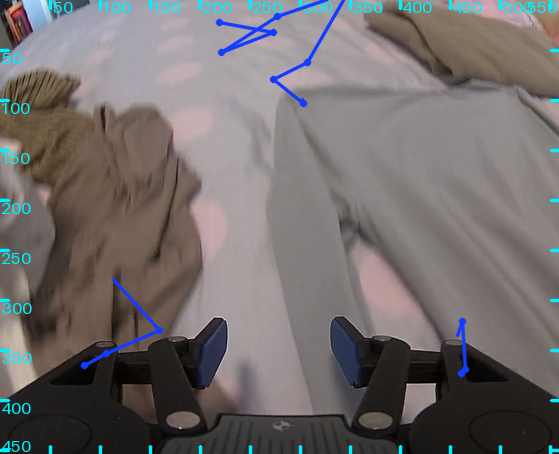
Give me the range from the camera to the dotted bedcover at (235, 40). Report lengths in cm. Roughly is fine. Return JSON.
{"result_cm": 49}
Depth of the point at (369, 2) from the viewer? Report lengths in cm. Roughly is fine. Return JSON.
{"result_cm": 67}
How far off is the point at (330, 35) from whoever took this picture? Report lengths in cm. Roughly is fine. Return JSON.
{"result_cm": 50}
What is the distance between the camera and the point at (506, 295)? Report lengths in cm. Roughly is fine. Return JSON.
{"result_cm": 21}
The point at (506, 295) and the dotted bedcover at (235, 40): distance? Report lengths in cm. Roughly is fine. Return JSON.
{"result_cm": 53}
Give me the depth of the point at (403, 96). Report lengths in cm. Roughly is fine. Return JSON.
{"result_cm": 38}
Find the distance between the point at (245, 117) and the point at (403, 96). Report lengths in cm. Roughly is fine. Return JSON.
{"result_cm": 21}
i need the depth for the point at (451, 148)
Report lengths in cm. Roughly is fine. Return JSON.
{"result_cm": 31}
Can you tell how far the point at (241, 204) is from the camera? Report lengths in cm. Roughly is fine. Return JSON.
{"result_cm": 27}
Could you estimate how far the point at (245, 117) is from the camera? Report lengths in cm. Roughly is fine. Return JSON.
{"result_cm": 34}
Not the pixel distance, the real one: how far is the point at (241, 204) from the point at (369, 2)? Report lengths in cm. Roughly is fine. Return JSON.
{"result_cm": 74}
